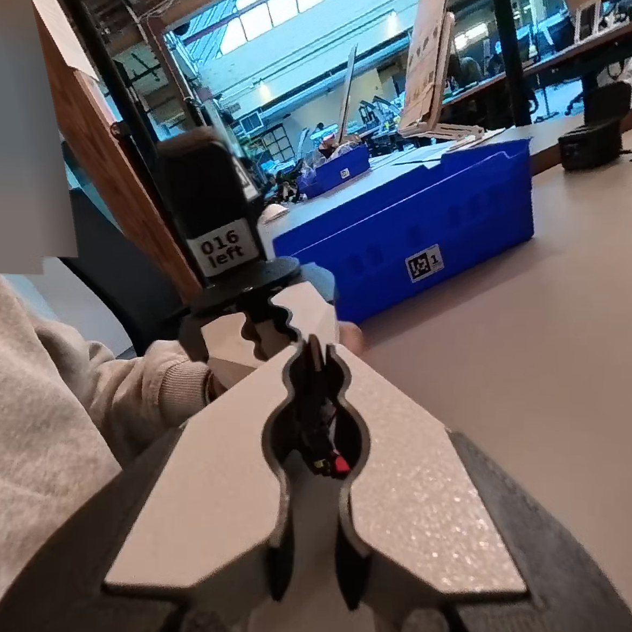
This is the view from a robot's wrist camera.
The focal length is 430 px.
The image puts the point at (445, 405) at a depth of 11.6 inches.
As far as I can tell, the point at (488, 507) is 2.8 inches from the camera.
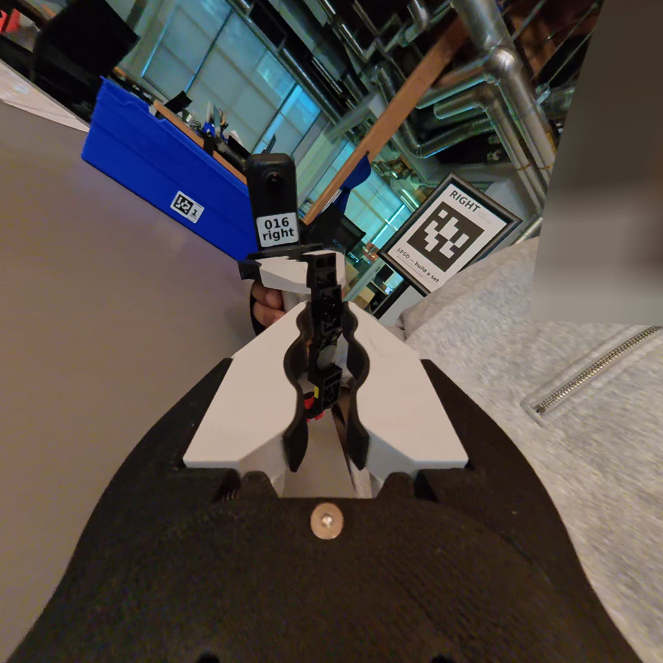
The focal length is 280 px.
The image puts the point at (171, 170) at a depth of 15.9 inches.
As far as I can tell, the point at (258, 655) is 1.5 inches from the camera.
